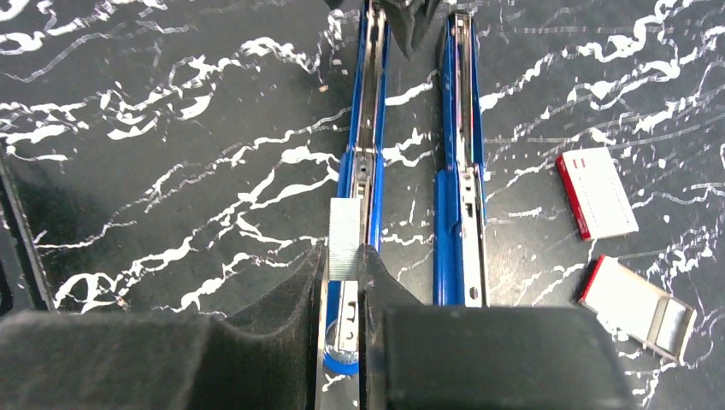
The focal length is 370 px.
Q1. Roughly how long would you say the red-and-white box seen at (x=592, y=183) is?
A1. 0.070 metres

Q2. What width must the gripper clear to close on the red-and-white box seen at (x=592, y=183)?
A2. 0.043 metres

